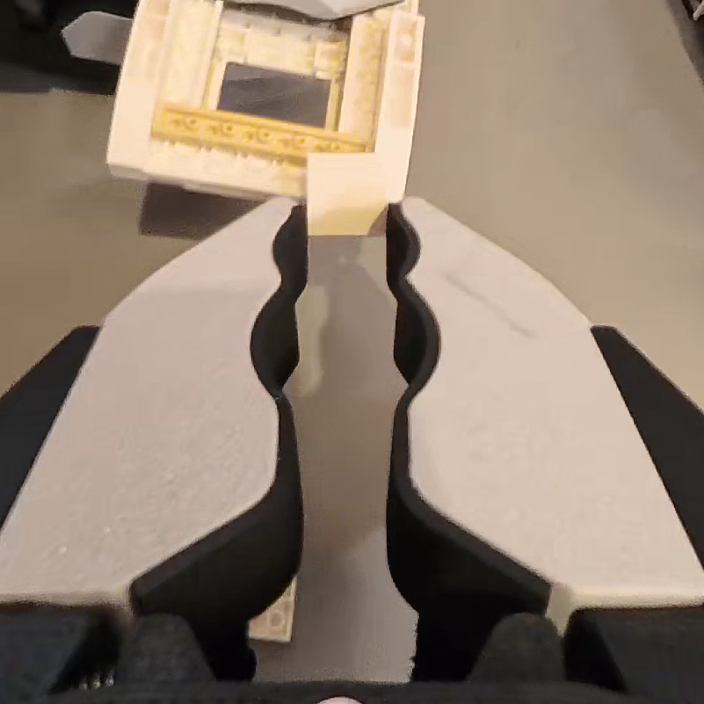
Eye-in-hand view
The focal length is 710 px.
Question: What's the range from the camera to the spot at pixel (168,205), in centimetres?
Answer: It's 21.3 centimetres away.

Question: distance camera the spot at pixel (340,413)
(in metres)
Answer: Approximately 0.201 metres.

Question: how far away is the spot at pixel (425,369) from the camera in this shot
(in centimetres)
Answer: It's about 9.0 centimetres away.

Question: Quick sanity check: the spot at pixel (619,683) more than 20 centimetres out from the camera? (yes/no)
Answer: no

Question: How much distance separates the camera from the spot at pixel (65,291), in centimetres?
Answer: I'd say 20.8 centimetres.

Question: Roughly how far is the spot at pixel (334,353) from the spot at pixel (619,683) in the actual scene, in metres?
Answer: Estimated: 0.147 metres.

